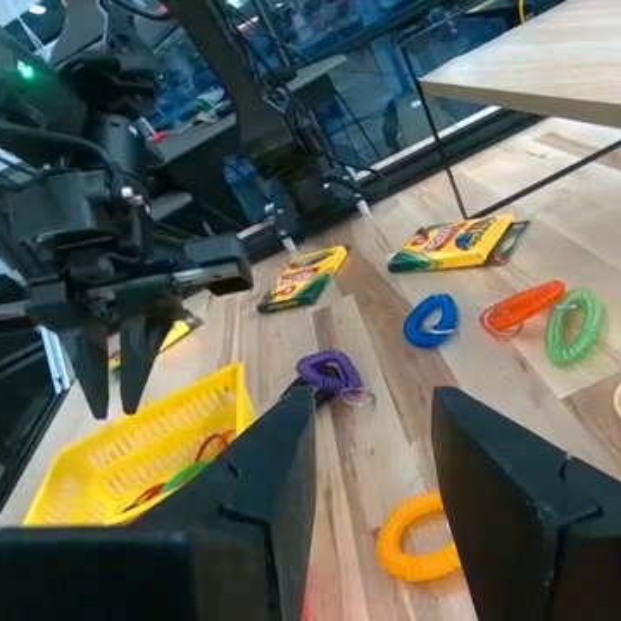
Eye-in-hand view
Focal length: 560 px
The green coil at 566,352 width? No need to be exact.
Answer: ~3 cm
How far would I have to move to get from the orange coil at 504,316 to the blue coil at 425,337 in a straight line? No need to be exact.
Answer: ~6 cm
